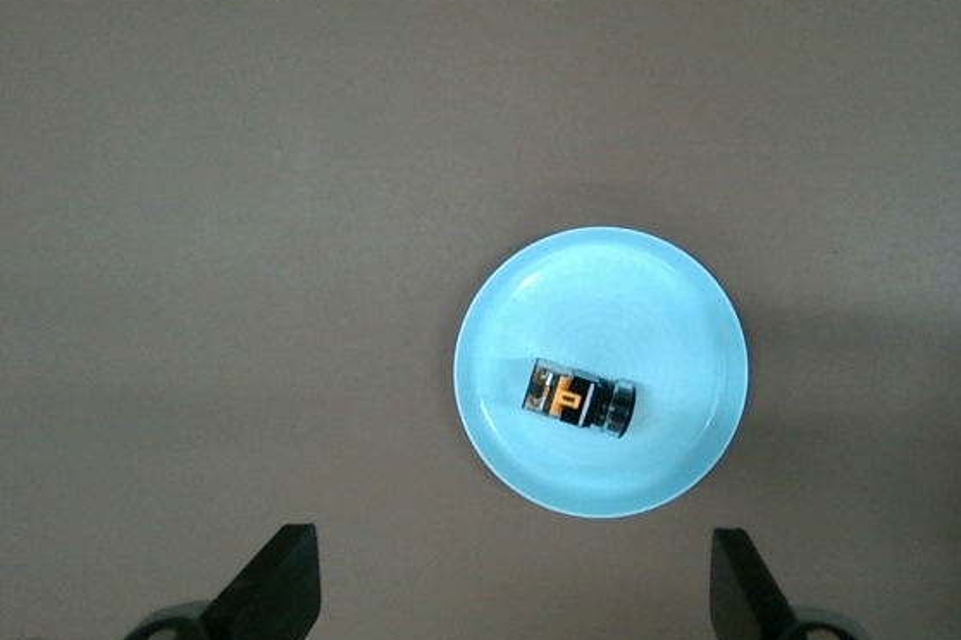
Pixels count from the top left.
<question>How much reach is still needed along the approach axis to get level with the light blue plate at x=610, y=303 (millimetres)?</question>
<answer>274 millimetres.</answer>
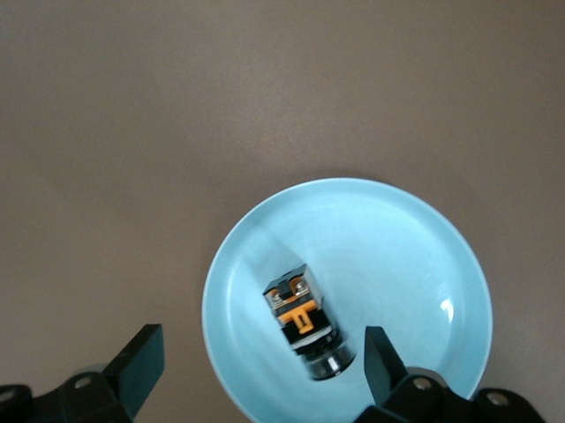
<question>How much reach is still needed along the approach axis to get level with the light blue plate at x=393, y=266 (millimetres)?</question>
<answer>69 millimetres.</answer>
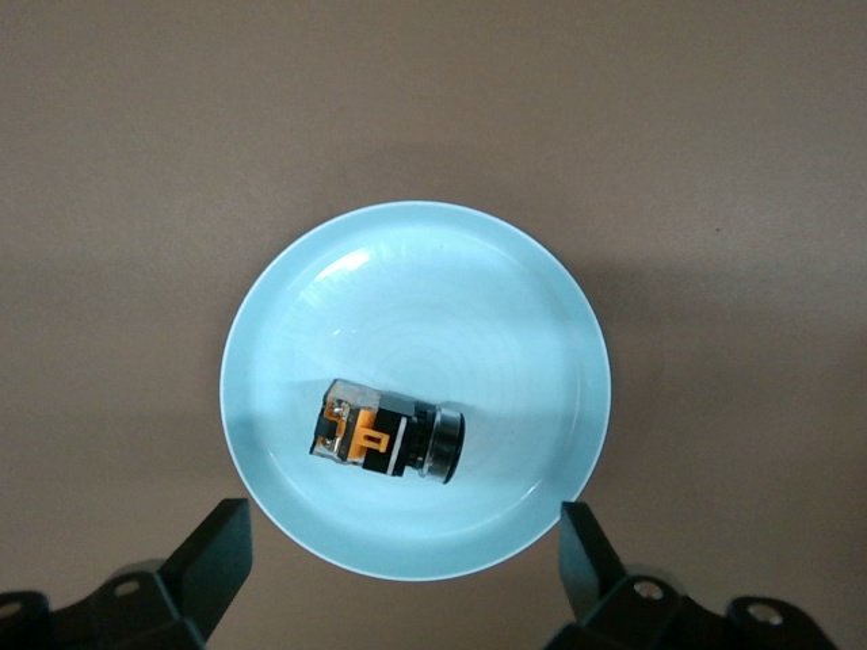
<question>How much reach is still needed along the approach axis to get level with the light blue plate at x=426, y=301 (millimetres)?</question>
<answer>101 millimetres.</answer>
